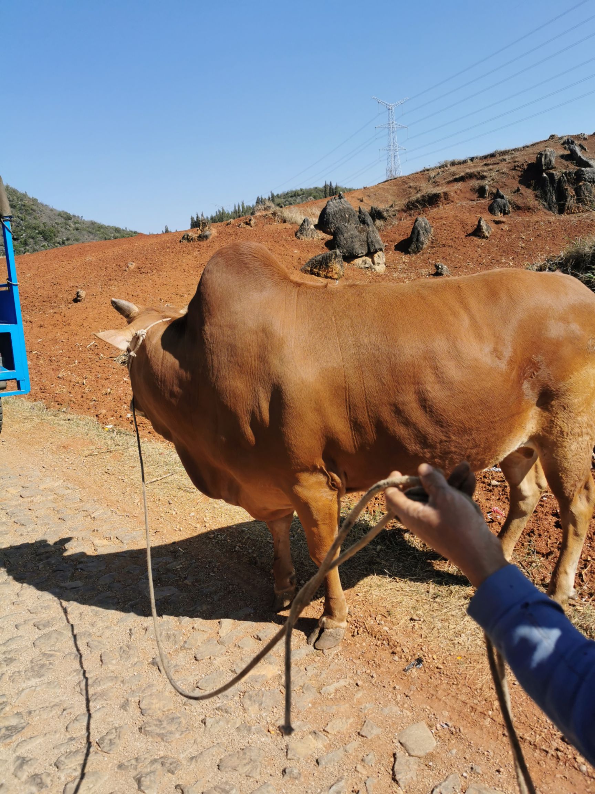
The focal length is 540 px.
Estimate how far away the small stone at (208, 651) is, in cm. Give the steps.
Endpoints: (194, 655), (225, 647)
Real span ~ 22.4 cm
Span in pixels = sqrt((225 - 194)**2 + (655 - 647)**2) = 32 px
Distance = focal length * real span / span in pixels = 540 * 22.4 / 32 = 378.0 cm
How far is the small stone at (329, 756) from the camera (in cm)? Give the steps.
Endpoints: (317, 764), (345, 751)
Real span ~ 16.1 cm
Span in pixels = sqrt((345 - 317)**2 + (764 - 751)**2) = 31 px
Distance = focal length * real span / span in pixels = 540 * 16.1 / 31 = 280.5 cm
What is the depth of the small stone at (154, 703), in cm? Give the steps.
Endpoints: (140, 707), (172, 698)
Real span ~ 20.6 cm
Span in pixels = sqrt((172 - 140)**2 + (707 - 698)**2) = 33 px
Distance = focal length * real span / span in pixels = 540 * 20.6 / 33 = 337.1 cm
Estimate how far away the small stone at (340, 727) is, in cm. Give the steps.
Endpoints: (324, 730), (352, 721)
Real span ~ 17.0 cm
Span in pixels = sqrt((352 - 324)**2 + (730 - 721)**2) = 29 px
Distance = focal length * real span / span in pixels = 540 * 17.0 / 29 = 316.6 cm
